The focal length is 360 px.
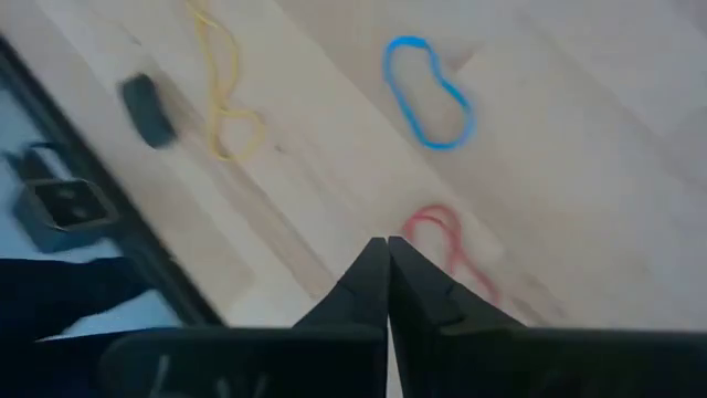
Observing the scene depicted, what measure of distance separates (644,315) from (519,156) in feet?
0.352

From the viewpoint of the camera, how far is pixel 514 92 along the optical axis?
0.201 m

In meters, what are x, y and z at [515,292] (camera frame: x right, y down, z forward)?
(0.095, 0.054, 0.208)

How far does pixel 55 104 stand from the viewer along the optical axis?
29.6 centimetres

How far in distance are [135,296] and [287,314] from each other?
0.428ft

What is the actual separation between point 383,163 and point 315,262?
0.264 feet

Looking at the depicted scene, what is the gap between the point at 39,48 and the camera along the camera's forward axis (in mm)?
296

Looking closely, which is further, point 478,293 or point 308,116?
point 308,116

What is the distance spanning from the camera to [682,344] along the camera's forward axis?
0.035 meters

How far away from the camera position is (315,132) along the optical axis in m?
0.234

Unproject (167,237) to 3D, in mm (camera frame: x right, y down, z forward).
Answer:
(-142, 29, 274)

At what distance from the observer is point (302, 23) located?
23.2 centimetres

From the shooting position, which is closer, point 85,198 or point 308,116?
point 308,116

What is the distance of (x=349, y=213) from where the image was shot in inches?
9.14

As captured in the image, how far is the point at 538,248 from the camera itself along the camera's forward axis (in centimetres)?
20.3

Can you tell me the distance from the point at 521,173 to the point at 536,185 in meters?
0.010
